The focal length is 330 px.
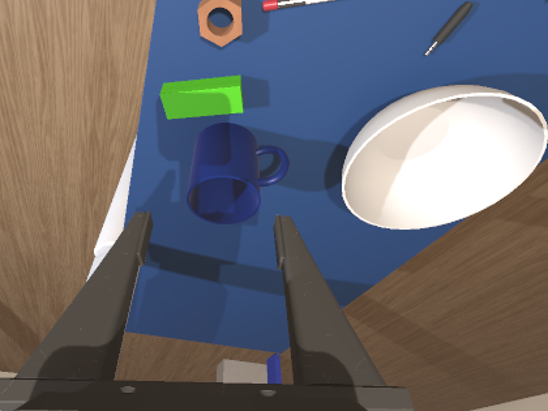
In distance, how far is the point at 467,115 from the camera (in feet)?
1.304

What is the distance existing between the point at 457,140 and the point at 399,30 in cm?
16.7

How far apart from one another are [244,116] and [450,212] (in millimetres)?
283

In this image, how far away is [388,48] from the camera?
0.339 meters

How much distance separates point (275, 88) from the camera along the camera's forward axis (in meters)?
0.358

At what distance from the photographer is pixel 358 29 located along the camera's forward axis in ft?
1.051

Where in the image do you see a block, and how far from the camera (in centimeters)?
(202, 97), 33.1 centimeters

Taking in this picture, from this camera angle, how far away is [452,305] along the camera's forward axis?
2373 millimetres

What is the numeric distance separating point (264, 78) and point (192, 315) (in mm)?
639

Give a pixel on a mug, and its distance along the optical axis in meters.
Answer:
[234, 161], 0.345 meters

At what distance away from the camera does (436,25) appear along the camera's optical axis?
0.326 metres

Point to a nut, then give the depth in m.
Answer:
(213,30), 0.293 m

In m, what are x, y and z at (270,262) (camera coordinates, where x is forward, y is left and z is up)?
(0.635, 0.012, -0.108)

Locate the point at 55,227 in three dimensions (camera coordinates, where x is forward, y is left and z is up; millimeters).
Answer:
(1508, 1100, -112)

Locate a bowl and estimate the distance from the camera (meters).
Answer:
(441,155), 0.445 meters

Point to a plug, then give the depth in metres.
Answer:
[450, 25], 0.319 metres

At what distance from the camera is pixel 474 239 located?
1.785 meters

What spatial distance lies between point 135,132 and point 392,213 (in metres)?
0.985

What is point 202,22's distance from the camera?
0.918 feet
